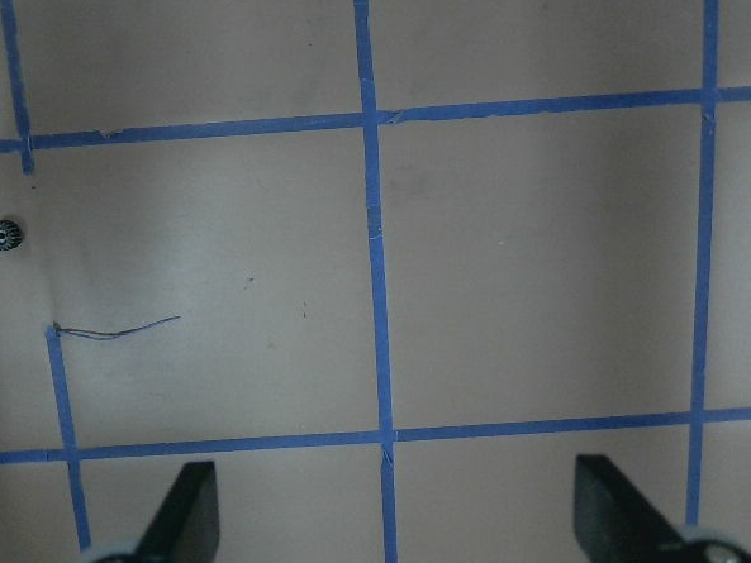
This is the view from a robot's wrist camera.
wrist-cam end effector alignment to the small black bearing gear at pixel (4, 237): Left: 26.3 cm and up: 5.0 cm.
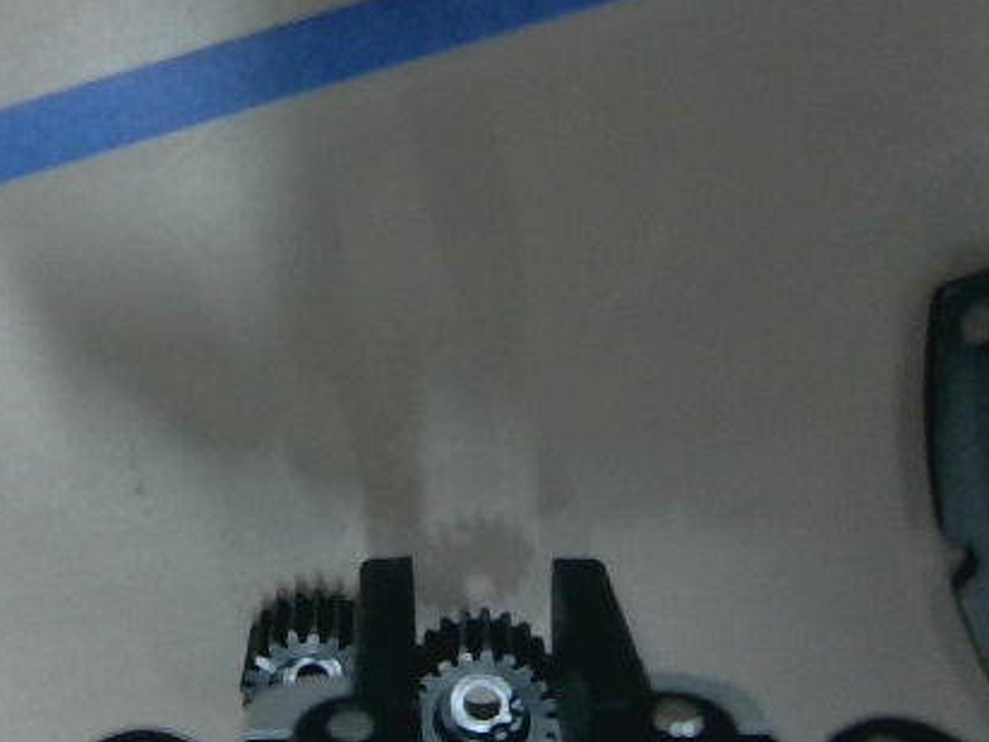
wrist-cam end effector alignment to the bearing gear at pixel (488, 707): Right: 0.0 cm and down: 0.7 cm.
